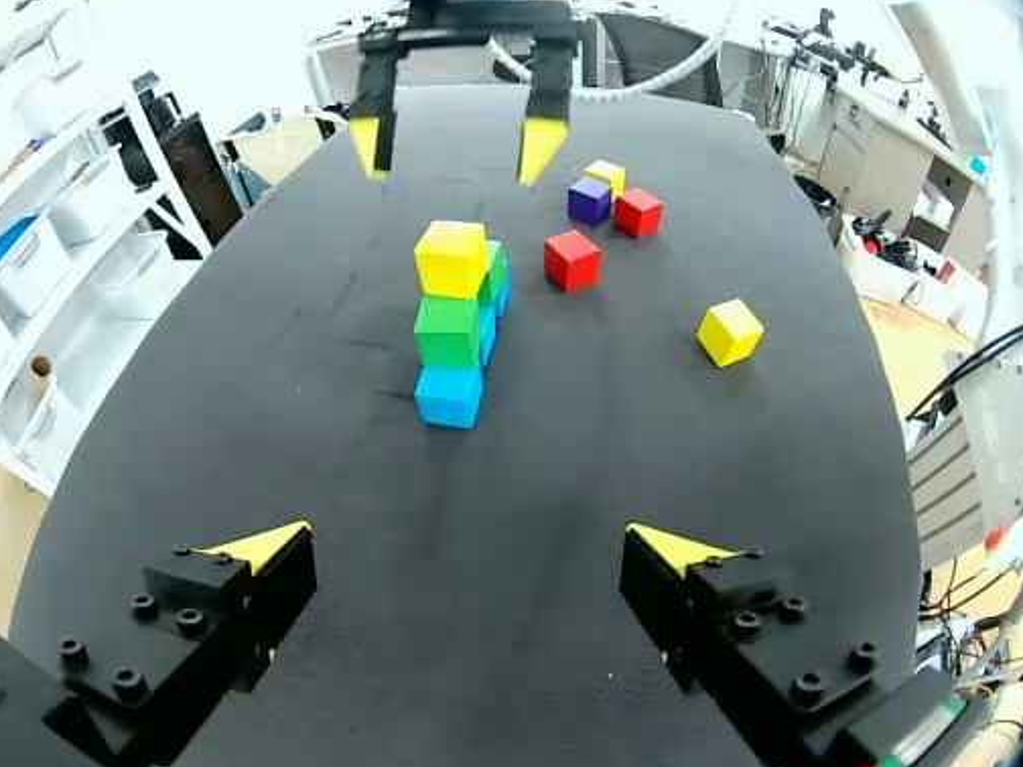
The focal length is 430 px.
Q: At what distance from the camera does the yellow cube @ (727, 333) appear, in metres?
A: 0.235 m.
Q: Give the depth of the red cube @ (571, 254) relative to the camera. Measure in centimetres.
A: 29.0 cm.
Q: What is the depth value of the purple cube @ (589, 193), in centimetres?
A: 33.5 cm.
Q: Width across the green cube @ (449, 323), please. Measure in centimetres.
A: 3.4 cm.
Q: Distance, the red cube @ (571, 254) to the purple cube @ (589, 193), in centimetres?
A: 9.0 cm.
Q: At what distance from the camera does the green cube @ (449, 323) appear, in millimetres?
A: 219 mm.
